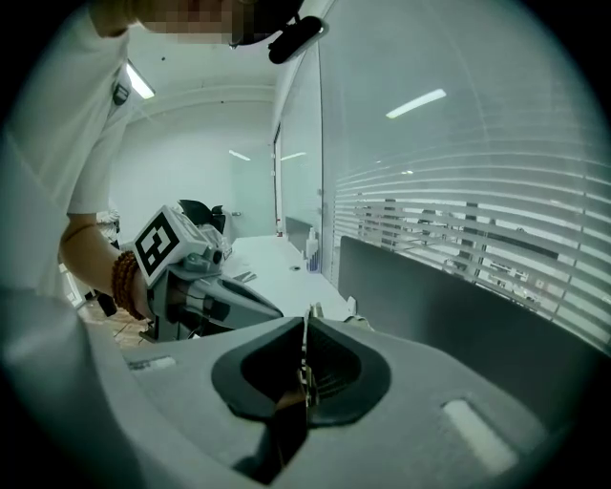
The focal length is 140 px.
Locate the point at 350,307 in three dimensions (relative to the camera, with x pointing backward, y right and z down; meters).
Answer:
(-0.445, 0.144, 0.212)

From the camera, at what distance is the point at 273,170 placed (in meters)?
2.159

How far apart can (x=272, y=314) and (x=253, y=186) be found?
2379 millimetres

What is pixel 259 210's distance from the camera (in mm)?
2235

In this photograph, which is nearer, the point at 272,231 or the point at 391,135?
the point at 391,135

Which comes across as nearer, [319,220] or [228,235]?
[319,220]

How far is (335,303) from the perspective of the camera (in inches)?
19.77

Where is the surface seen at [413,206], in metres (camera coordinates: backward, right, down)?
(-0.261, 0.226, -0.079)

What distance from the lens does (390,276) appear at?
297 mm

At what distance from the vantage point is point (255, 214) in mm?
2233

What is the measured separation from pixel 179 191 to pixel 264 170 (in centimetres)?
148.9

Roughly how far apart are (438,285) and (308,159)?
81.3 cm

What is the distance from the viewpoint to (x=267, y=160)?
211.2cm

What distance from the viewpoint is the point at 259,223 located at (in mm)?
2272

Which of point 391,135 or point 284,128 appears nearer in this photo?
point 391,135

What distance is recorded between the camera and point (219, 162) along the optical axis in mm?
1914

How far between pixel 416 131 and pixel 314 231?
60.3 centimetres
